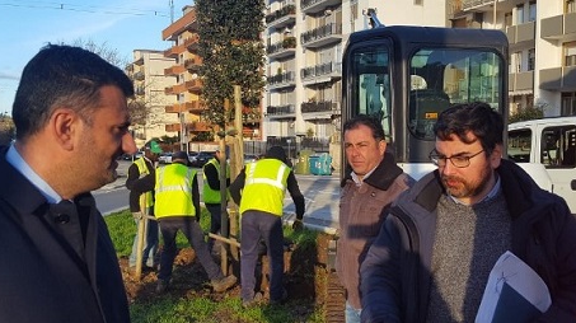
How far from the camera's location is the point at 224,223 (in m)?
8.27

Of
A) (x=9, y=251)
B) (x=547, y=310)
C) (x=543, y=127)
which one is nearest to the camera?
(x=9, y=251)

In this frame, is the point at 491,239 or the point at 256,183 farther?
the point at 256,183

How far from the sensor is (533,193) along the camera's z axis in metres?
2.45

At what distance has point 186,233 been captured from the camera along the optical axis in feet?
26.0

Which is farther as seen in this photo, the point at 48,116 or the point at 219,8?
the point at 219,8

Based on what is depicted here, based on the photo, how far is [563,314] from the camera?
228 centimetres

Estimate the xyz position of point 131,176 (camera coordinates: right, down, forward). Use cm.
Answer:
(-246, 23, 949)

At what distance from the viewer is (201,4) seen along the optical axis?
20.5 m

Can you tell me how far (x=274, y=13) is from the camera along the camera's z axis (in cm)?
5793

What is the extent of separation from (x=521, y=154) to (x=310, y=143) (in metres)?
34.4

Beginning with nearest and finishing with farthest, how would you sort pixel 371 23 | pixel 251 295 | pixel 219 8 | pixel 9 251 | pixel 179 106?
pixel 9 251 → pixel 251 295 → pixel 371 23 → pixel 219 8 → pixel 179 106

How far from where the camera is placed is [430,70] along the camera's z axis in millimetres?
6890

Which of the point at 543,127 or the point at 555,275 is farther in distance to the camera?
the point at 543,127

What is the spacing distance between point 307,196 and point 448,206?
53.1 feet

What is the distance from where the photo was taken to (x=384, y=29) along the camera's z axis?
6.94 m

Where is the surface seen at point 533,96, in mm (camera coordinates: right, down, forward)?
(13396, -3579, 31684)

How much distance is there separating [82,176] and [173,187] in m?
6.17

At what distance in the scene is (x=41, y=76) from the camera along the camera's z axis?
1.76 meters

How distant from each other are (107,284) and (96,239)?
0.16m

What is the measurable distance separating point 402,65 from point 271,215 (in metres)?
2.30

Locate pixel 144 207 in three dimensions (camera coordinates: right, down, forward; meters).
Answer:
(-2.09, 0.68, 8.75)

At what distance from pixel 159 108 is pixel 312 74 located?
20275 mm
